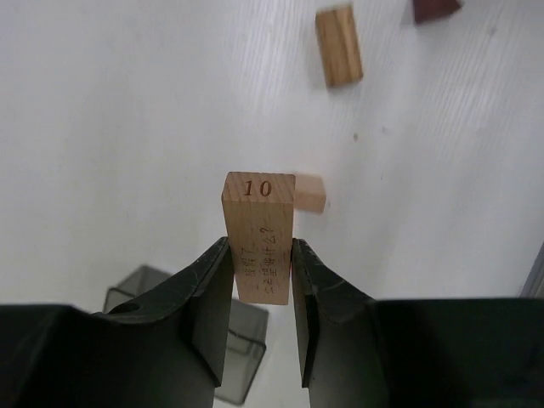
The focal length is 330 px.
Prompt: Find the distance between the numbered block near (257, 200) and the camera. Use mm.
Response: About 113 millimeters

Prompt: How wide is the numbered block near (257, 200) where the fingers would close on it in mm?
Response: About 24 millimeters

